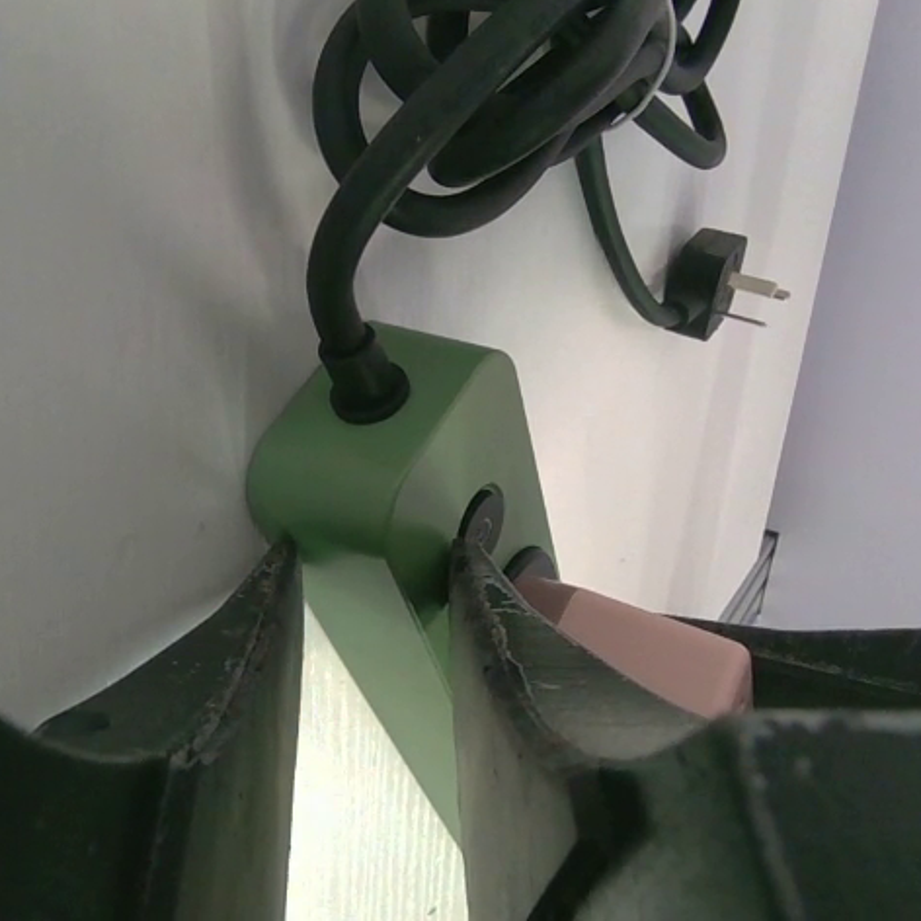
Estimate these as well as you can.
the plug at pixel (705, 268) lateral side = right
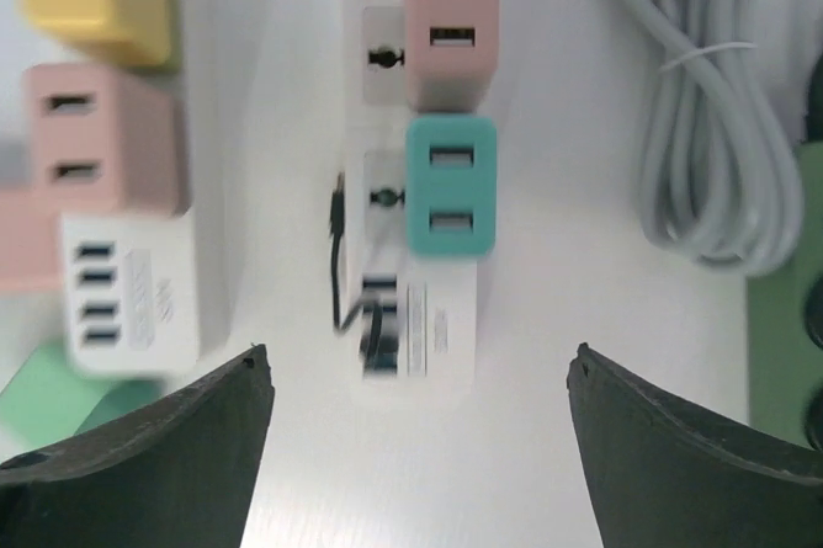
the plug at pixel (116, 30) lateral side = left
